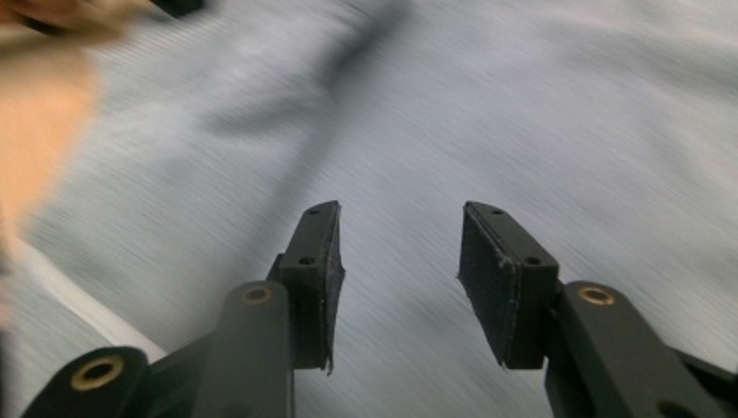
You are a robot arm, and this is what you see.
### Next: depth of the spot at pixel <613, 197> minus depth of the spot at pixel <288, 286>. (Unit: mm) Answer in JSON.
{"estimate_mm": 97}

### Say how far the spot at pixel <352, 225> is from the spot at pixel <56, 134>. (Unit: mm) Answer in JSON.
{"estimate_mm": 209}

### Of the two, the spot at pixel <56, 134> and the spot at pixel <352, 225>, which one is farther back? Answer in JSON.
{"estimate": "spot at pixel <56, 134>"}

